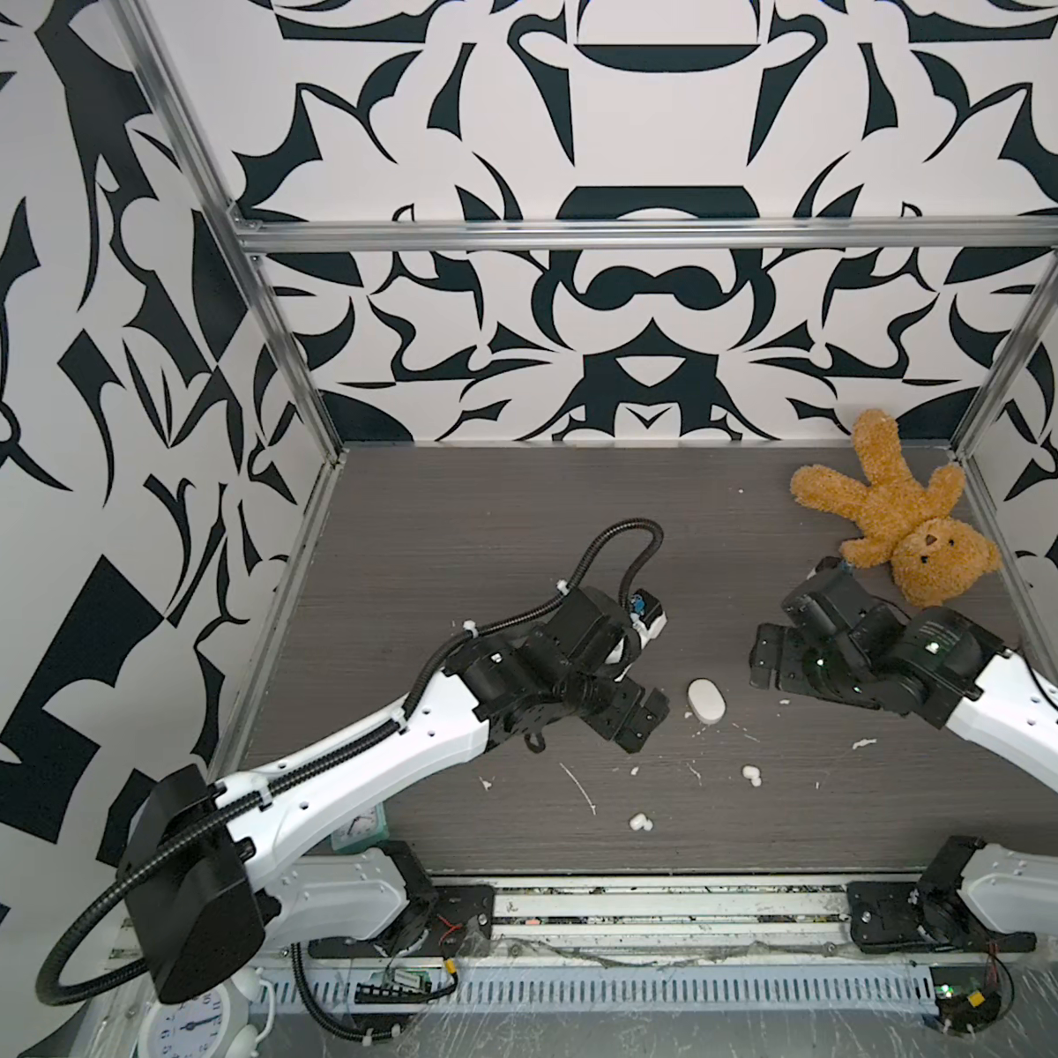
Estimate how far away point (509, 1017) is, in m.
0.70
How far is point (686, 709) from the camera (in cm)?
92.3
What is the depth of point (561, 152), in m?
0.88
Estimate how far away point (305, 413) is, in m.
1.19
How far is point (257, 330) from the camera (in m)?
1.05
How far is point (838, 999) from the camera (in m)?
0.71
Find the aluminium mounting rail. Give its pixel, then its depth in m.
(592, 916), 0.765 m
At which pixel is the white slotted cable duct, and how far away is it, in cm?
(822, 987), 72.3 cm
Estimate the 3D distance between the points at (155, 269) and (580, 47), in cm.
57.9
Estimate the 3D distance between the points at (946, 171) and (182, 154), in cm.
100.3
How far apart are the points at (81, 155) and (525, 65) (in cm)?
49.1
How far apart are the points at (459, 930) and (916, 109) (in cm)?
112.9
